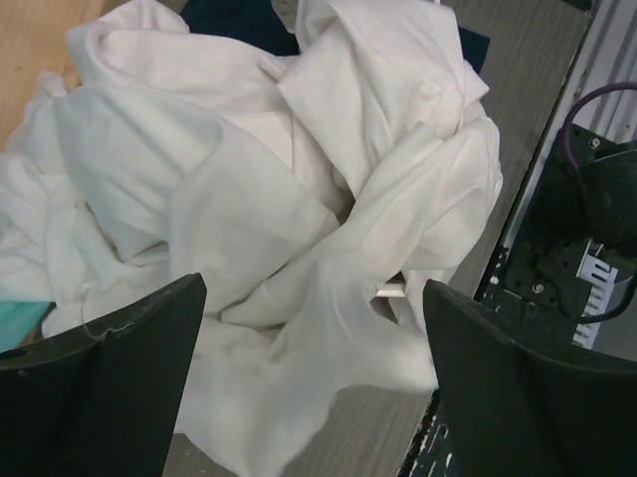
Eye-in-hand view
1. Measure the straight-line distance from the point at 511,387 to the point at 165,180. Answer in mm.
214 millimetres or so.
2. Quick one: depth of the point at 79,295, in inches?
About 11.9 inches.
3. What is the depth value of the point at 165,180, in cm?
The depth is 23.6 centimetres.
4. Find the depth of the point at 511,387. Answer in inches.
I'd estimate 3.2 inches.
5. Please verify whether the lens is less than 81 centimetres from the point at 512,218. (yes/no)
yes
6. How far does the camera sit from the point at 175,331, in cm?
11.9 centimetres.
